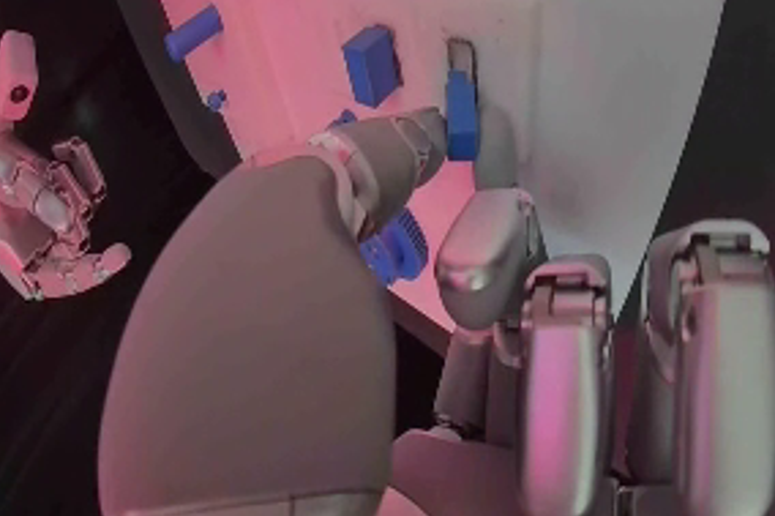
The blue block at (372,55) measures 1.9 cm across.
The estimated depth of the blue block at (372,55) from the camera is 12.8 cm.
